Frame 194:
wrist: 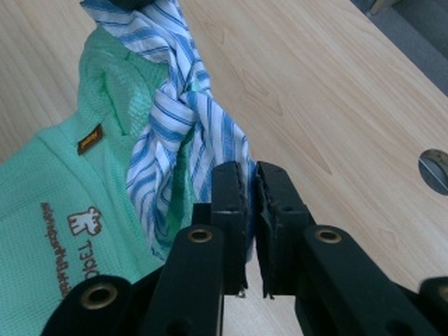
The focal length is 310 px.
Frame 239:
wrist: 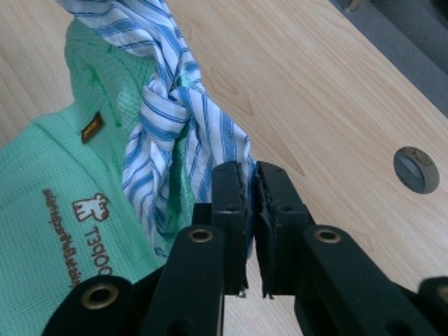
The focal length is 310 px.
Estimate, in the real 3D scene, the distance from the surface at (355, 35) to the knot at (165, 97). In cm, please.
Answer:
33 centimetres
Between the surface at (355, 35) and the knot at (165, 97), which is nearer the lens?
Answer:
the knot at (165, 97)
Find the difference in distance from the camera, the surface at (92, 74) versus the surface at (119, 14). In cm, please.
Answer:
6 centimetres
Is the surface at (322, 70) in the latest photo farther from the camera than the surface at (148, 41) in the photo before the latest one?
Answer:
yes
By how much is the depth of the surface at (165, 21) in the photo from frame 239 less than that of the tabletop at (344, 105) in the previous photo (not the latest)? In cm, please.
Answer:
20 centimetres
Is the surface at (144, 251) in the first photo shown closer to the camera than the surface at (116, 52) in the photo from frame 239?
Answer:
no
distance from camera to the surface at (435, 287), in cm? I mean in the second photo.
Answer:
6 centimetres
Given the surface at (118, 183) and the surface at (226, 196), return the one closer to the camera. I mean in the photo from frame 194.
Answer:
the surface at (226, 196)
